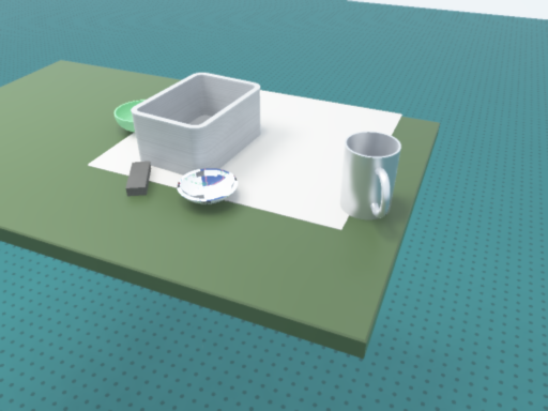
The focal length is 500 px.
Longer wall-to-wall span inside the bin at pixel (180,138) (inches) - 6.7 inches
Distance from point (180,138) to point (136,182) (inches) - 3.5 inches
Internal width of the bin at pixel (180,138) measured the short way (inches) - 4.6 inches
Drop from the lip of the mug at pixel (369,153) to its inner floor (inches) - 3.6 inches
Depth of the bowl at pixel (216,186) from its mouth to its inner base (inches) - 0.6 inches
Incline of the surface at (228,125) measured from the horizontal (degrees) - 90°
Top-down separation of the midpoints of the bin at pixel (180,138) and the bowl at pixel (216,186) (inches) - 6.1 inches
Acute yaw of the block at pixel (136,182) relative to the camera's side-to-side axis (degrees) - 84°
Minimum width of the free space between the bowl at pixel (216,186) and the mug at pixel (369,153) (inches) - 5.6 inches
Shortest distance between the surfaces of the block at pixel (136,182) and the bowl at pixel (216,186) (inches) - 1.9 inches
